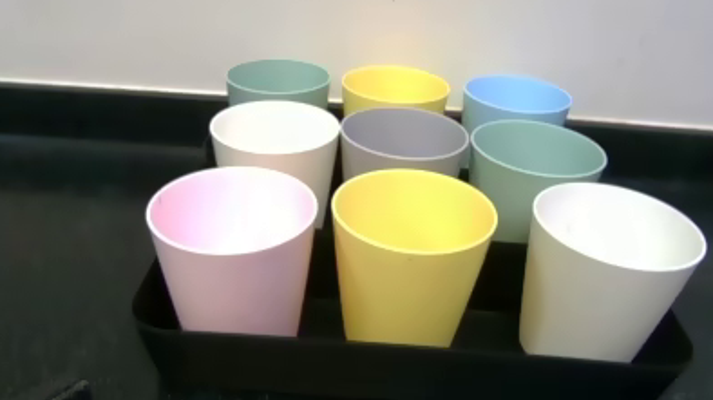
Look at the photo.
Question: hey which is further back, the point at (431, 218) or the point at (433, 134)
Answer in JSON.
Answer: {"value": "point at (433, 134)"}

Question: What's the z-distance of the point at (655, 276) from the camera, in cm? Answer in JSON.
Answer: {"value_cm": 24.8}

Question: Does the camera see the point at (607, 209) from a shorter distance than the point at (20, 187)? Answer in JSON.
Answer: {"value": true}

